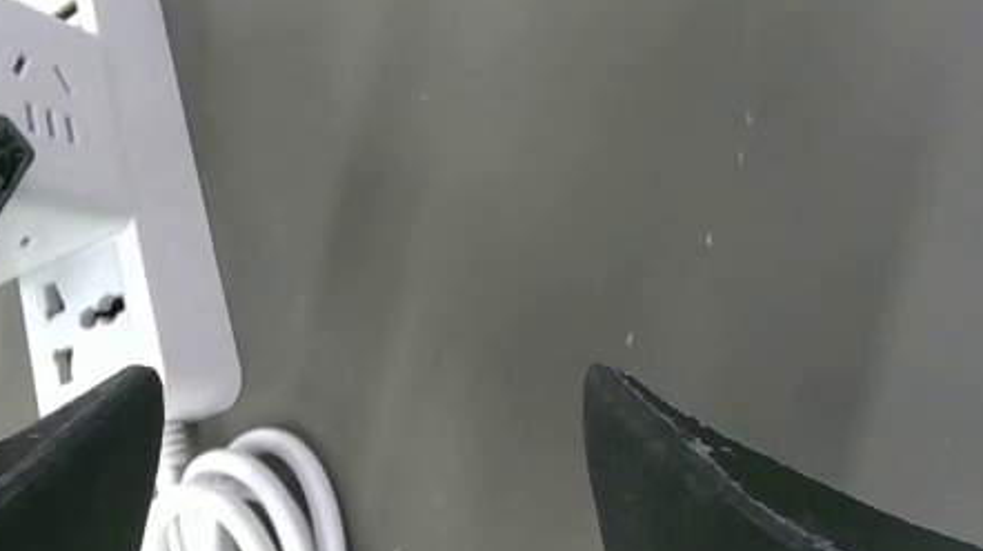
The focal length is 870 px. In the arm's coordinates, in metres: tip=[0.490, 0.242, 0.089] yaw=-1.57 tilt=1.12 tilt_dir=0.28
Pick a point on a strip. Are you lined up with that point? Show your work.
Strip: pixel (130, 261)
Going straight down, the gripper lands at: (515, 396)
Offset right in the picture ≈ -0.097 m
Offset up in the picture ≈ 0.036 m
Picture right, in the arm's axes = (cos(yaw), sin(yaw)) = (cos(-1.57), sin(-1.57)) = (0.001, -1.000)
Picture up, in the arm's axes = (-sin(yaw), cos(yaw)) = (1.000, 0.001)
Move = offset right × picture right + offset up × picture up = -0.097 × (0.001, -1.000) + 0.036 × (1.000, 0.001) = (0.036, 0.097) m
Goal = tip + move = (0.490, 0.242) + (0.036, 0.097) = (0.526, 0.339) m
Length of the move = √(0.036² + 0.097²) = 0.103 m
Lined up (within 0.02 m)? 0.103 ≥ 0.02, so no
